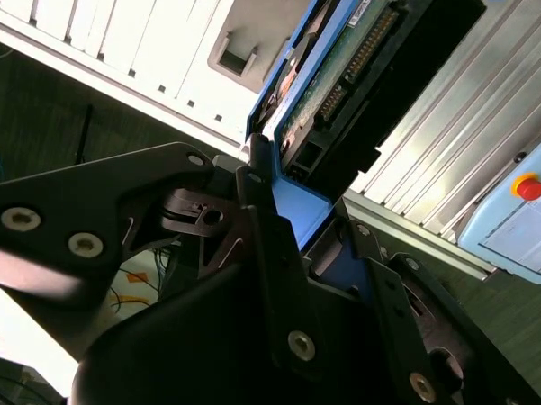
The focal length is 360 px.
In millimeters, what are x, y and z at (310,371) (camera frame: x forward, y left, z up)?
(65, -7, -31)

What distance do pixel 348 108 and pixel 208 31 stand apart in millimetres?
349

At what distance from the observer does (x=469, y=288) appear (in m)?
1.856

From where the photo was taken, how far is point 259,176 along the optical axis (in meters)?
0.123

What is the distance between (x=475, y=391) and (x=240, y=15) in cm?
41.3

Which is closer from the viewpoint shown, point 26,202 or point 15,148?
point 26,202

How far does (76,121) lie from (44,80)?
166 mm

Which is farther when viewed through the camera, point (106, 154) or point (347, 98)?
point (106, 154)

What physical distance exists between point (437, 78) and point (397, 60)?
1.287 ft

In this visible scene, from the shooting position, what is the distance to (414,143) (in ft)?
1.627

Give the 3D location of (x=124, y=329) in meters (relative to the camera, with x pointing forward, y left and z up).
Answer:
(0.061, 0.025, -0.022)

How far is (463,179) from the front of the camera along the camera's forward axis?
529 mm

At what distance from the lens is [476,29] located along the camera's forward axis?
1.388ft

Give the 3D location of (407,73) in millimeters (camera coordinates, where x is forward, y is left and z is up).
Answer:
(117, -45, 42)

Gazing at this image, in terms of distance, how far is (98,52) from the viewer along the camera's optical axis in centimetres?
42.3

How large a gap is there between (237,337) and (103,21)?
451 millimetres

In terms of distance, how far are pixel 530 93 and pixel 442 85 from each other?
0.120m

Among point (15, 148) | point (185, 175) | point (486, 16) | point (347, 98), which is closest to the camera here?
point (185, 175)

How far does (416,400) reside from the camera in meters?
0.069

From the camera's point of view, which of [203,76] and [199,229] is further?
[203,76]

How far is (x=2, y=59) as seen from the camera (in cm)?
117.6

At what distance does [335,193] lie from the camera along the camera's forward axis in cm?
14.1

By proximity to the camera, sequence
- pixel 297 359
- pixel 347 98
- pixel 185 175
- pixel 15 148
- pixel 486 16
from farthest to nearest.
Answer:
1. pixel 15 148
2. pixel 486 16
3. pixel 347 98
4. pixel 185 175
5. pixel 297 359
